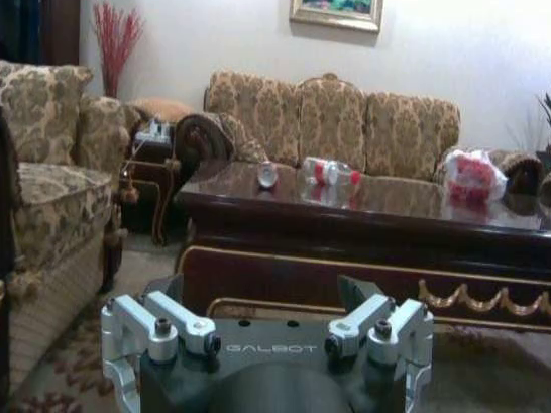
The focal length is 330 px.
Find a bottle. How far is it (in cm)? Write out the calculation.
Location: (322, 171)
Edges: (301, 168), (359, 177)
Span in pixels = sqrt((359 - 301)^2 + (177 - 168)^2) = 59 px
Real span: about 20.7 cm
Distance = focal length * real span / span in pixels = 330 * 20.7 / 59 = 115.8 cm
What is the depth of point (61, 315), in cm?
110.7
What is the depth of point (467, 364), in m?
1.339
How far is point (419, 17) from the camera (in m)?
2.889
